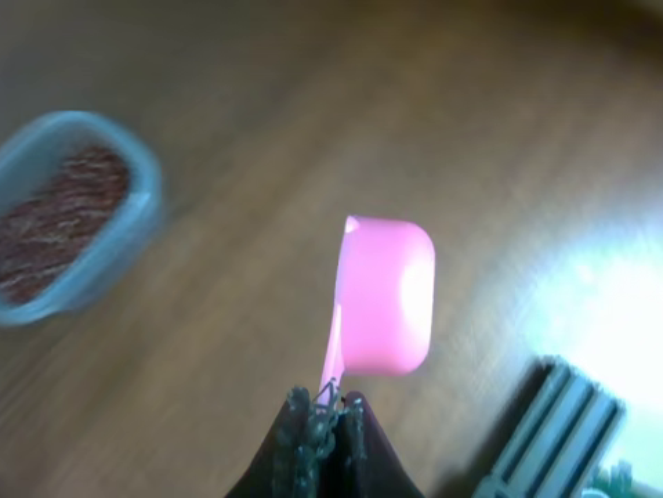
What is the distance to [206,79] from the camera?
0.449m

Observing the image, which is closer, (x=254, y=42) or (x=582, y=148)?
(x=582, y=148)

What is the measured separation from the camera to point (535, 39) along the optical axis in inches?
17.53

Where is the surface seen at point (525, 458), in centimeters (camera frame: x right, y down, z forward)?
(14.2, 15.4, 32.6)

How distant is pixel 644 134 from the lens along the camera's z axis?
412mm

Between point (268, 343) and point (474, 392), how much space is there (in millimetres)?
172

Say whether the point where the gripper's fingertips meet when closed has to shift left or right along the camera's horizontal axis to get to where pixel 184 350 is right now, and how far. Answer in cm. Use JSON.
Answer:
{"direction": "left", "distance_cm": 12.4}

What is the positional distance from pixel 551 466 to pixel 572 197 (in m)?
0.226

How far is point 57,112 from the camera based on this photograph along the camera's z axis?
44.7 centimetres

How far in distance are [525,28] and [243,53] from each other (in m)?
0.287

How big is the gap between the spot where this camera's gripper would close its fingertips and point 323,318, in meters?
0.286

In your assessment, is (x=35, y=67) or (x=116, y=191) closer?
(x=116, y=191)

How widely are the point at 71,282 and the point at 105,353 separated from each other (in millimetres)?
86

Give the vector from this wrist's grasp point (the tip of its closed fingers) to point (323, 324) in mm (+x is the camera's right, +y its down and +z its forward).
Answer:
(-7, 29, 284)

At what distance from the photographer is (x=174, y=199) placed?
415 mm

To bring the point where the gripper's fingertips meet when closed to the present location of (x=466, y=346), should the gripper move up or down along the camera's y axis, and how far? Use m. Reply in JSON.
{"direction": "down", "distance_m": 0.045}

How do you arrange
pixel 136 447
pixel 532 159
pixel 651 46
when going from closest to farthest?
pixel 136 447 → pixel 532 159 → pixel 651 46

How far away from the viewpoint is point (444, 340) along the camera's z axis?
1.215 ft

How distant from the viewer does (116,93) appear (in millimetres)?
450

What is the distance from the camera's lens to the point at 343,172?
41.5 centimetres

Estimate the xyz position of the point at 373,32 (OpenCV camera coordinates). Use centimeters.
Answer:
(4.3, -22.1, 45.5)

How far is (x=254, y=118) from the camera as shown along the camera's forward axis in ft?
1.426

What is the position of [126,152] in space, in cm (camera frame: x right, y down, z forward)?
(-17.0, -8.0, 37.1)

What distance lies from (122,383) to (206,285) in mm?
105

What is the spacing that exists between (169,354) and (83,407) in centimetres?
8.0

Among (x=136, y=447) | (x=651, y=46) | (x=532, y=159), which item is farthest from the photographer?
(x=651, y=46)

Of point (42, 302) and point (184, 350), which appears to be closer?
point (42, 302)
